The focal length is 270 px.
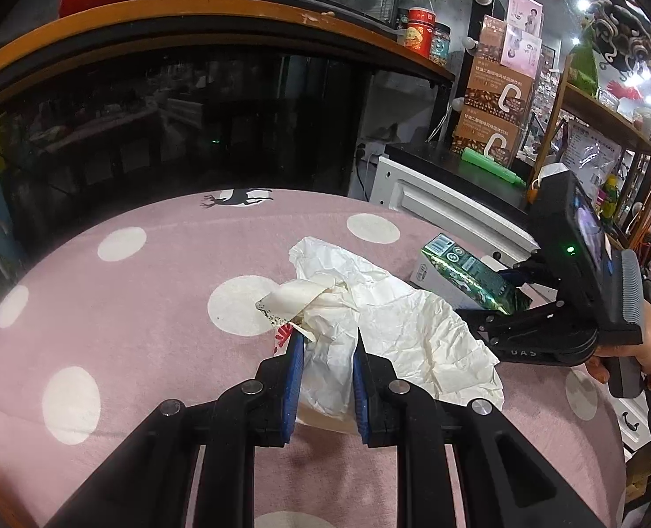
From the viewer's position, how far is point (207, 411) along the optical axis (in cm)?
6.8

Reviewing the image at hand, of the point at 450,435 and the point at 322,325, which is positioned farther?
the point at 322,325

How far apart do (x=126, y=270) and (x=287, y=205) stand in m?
0.229

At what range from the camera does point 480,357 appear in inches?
4.67

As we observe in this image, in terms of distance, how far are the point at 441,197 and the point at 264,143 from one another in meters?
0.883

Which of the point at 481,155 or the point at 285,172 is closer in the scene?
the point at 481,155

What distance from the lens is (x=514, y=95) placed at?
49.3 cm

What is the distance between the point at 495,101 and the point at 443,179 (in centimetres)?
34.4

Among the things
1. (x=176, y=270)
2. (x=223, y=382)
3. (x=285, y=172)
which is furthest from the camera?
(x=285, y=172)

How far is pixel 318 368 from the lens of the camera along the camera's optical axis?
10.7cm

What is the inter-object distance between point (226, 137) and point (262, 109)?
19.9 centimetres

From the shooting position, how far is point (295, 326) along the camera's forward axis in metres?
0.109

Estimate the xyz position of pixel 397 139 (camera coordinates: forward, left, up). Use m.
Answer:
(1.007, -0.297, 0.513)

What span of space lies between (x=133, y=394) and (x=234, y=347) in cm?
9.1

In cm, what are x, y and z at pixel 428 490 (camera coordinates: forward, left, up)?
(3.9, -2.1, -4.7)

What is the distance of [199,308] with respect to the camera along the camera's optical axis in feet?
0.709

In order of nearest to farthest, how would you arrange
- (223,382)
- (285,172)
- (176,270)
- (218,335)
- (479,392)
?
(479,392) < (223,382) < (218,335) < (176,270) < (285,172)

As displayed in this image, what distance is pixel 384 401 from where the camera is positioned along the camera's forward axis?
73 millimetres

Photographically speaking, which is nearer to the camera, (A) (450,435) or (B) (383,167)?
(A) (450,435)

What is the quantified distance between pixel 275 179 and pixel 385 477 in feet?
4.212

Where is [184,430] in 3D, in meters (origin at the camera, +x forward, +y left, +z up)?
(0.058, 0.040, -0.047)

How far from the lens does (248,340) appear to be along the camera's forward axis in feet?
0.659

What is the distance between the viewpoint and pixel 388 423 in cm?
6.5
